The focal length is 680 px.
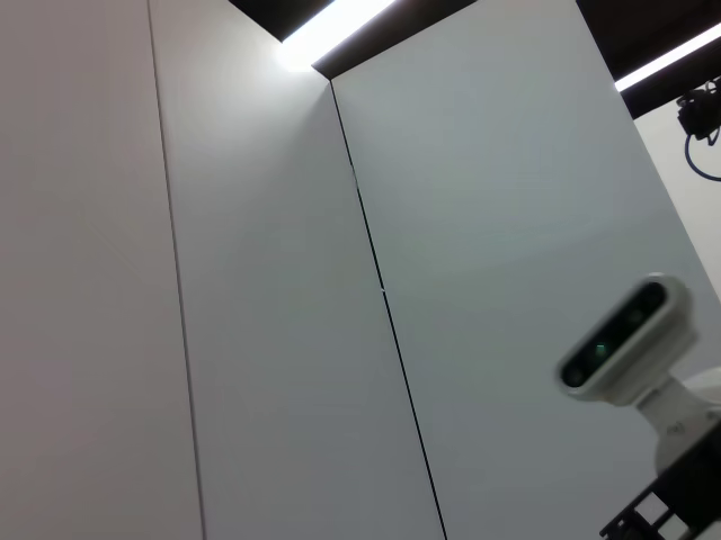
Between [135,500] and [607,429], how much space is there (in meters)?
0.578

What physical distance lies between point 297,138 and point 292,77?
143 millimetres

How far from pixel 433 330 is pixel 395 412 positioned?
142mm

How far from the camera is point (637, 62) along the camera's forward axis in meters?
2.927

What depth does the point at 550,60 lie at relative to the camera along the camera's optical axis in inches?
40.72

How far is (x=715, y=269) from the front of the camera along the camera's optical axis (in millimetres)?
2006

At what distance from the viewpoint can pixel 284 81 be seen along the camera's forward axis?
108.0 centimetres

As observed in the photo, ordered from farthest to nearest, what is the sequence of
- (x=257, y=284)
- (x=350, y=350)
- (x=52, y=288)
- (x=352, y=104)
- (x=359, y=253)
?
(x=352, y=104) → (x=359, y=253) → (x=350, y=350) → (x=257, y=284) → (x=52, y=288)

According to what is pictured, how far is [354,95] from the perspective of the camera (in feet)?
4.039

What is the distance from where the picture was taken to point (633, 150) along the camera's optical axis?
92.8 cm

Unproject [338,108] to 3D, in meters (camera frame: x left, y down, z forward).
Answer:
(0.026, -0.298, 1.243)

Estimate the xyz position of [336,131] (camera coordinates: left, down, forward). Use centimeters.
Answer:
(2.9, -24.7, 119.0)

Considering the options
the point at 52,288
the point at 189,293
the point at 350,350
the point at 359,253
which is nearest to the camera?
the point at 52,288

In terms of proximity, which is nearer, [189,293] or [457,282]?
[189,293]

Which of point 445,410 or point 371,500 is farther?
point 445,410

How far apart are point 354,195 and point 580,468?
1.795ft

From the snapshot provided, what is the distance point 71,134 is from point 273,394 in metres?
0.313

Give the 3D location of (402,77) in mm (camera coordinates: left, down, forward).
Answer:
(-85, -337, 1180)

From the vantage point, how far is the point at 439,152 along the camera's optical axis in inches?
43.12

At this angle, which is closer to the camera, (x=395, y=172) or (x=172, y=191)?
(x=172, y=191)

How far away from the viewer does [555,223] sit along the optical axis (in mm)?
956

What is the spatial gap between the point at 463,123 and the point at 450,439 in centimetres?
48.9

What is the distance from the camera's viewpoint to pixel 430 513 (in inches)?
35.43
